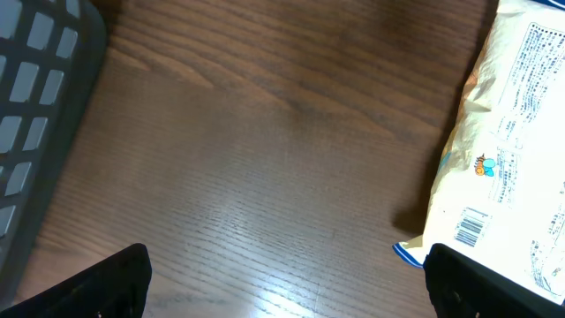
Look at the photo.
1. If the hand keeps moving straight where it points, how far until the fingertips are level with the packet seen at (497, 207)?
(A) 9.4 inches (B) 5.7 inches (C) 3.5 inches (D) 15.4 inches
(C)
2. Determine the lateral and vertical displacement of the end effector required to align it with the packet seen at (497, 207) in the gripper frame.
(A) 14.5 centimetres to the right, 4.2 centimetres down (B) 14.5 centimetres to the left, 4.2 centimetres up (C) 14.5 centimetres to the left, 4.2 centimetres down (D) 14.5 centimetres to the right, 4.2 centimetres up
(A)
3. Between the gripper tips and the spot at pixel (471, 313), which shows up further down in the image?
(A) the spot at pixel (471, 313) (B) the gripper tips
(A)
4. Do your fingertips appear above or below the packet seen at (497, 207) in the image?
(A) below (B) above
(A)
